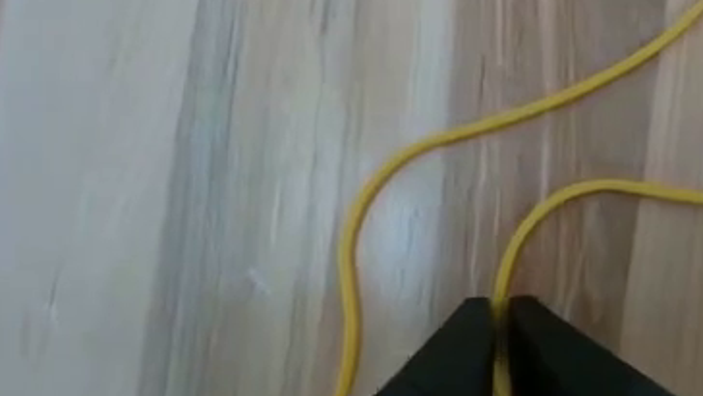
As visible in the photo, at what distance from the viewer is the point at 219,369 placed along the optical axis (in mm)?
120

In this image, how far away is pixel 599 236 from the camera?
0.330ft

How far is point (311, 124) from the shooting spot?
11.7 cm

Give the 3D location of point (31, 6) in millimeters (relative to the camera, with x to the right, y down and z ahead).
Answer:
(-63, -38, 137)

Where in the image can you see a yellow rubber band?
(702, 99)

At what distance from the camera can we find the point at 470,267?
107 mm

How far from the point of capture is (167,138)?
0.13 m

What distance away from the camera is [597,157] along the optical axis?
0.333ft

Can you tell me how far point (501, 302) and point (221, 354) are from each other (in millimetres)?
53

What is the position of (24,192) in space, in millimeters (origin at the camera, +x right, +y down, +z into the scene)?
(-64, -1, 135)

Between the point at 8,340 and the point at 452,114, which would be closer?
the point at 452,114

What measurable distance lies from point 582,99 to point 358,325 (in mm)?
56

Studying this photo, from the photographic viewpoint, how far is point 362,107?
11.4 centimetres

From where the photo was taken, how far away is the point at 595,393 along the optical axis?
6.7 cm

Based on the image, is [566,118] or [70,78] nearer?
[566,118]

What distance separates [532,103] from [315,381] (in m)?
0.06
